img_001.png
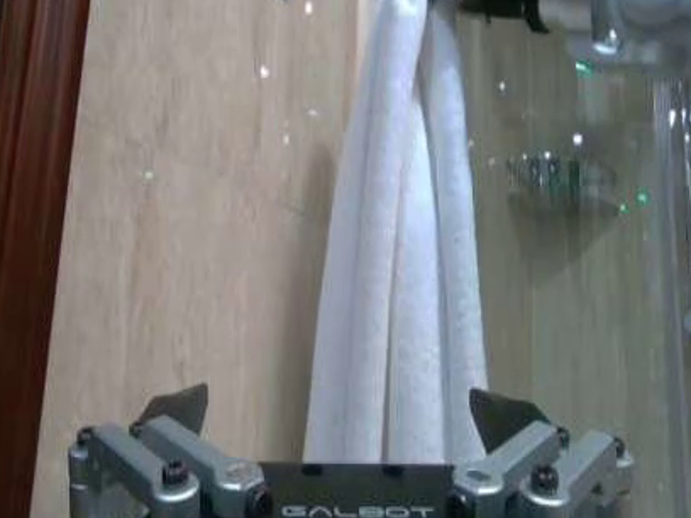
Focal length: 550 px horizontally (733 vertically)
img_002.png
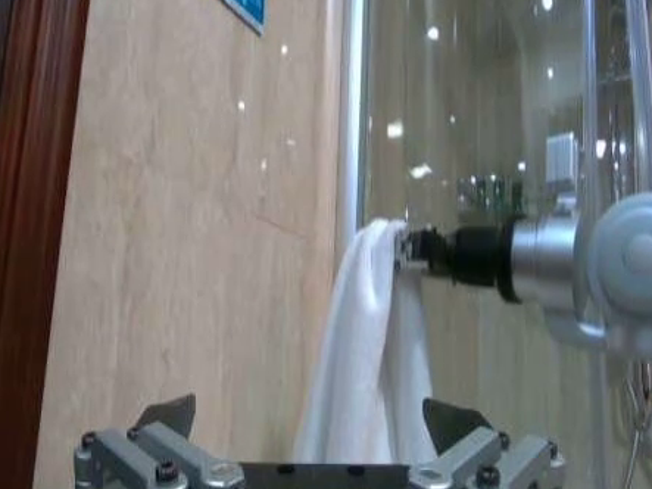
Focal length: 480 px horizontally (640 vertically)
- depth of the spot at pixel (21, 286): 402 millimeters
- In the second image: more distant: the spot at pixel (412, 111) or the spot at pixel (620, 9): The spot at pixel (412, 111)
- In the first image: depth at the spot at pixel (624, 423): 1393 millimeters
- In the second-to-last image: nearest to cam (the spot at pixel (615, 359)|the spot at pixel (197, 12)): The spot at pixel (197, 12)
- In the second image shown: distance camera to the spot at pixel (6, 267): 395 millimeters
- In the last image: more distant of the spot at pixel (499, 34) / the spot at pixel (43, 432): The spot at pixel (499, 34)
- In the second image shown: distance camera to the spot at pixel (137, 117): 531 millimeters
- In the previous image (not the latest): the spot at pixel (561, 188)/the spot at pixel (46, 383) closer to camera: The spot at pixel (46, 383)
